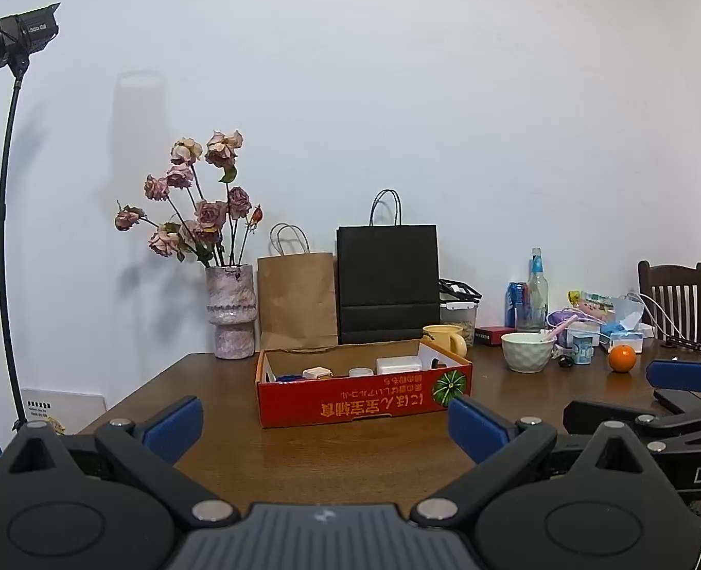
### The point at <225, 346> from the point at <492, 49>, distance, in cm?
122.9

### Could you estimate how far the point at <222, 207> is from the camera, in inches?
32.7

